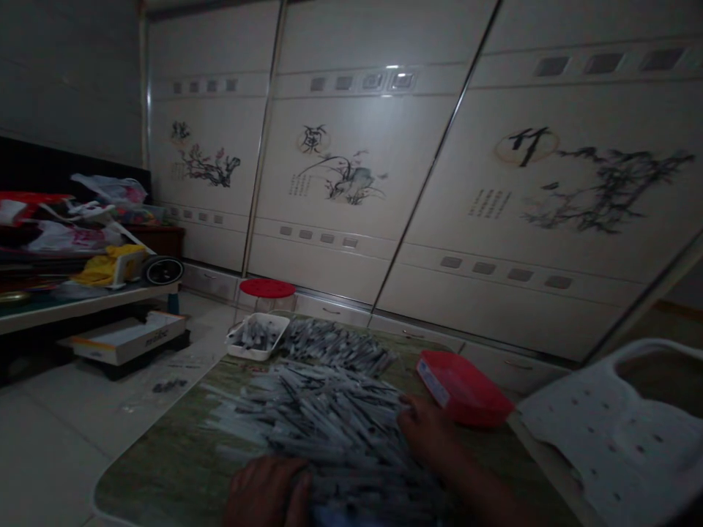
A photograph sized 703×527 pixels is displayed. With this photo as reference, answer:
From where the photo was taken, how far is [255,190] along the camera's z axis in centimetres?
149.4

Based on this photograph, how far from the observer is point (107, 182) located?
1.266 metres

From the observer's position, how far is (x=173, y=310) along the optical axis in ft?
4.203

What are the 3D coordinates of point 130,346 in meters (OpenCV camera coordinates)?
(-0.951, 0.474, 0.858)

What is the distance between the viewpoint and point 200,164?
1530mm

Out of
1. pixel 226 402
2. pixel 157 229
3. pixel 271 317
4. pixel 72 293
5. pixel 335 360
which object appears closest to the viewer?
pixel 226 402

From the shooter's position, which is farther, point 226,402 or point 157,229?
point 157,229

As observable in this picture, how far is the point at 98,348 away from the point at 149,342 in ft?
0.573

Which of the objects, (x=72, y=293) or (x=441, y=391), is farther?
(x=72, y=293)

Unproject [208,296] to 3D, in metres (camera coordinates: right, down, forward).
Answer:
(-1.157, 0.354, 1.721)

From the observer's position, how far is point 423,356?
2.154 feet

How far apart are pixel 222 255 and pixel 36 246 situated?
3.114ft

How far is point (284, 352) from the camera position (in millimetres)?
602

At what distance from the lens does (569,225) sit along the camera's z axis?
1.195 metres

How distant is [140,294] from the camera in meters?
1.049

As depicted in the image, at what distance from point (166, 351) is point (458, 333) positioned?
1.603 meters

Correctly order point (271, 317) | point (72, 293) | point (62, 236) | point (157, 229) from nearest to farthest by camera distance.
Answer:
1. point (271, 317)
2. point (72, 293)
3. point (62, 236)
4. point (157, 229)

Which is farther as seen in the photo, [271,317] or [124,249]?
[124,249]

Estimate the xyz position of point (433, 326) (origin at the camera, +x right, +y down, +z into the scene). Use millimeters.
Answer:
(476, 499, 1467)

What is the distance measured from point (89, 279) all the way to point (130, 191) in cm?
103.3

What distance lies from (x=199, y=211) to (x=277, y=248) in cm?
75.0

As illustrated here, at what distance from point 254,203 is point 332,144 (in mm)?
667

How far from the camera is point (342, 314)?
1466 millimetres
